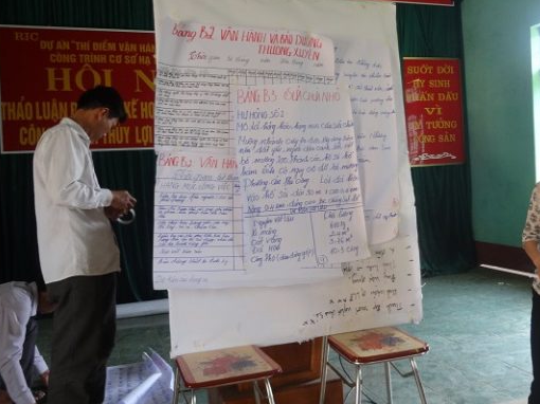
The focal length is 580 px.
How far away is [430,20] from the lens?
5788 millimetres

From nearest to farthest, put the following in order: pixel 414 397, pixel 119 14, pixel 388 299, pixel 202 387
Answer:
pixel 202 387, pixel 388 299, pixel 414 397, pixel 119 14

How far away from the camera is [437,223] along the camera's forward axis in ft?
19.1

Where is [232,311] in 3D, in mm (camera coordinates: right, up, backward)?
(-134, -399, -2135)

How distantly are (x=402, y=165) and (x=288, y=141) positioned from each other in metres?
0.52

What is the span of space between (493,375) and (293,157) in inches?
67.5

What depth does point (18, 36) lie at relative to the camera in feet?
15.1

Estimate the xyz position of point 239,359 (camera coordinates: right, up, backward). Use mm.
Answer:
(-104, -558, -2082)

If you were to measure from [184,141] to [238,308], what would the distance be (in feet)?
2.09

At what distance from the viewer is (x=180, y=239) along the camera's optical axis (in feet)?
6.70

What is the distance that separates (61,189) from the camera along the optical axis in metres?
2.24

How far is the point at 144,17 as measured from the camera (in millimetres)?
4915

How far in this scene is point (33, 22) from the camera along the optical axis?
4636 millimetres

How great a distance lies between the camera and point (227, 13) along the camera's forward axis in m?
2.09

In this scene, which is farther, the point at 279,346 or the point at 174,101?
the point at 279,346

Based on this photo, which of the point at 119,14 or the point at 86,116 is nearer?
the point at 86,116

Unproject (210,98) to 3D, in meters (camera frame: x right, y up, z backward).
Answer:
(-0.21, 0.37, -2.05)

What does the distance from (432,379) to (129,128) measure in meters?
3.18

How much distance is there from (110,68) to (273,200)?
3.22m

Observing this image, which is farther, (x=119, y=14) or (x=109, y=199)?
(x=119, y=14)

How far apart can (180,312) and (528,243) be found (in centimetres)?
130

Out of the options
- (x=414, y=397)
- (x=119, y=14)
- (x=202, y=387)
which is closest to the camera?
(x=202, y=387)

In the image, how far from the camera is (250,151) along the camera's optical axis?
2075mm
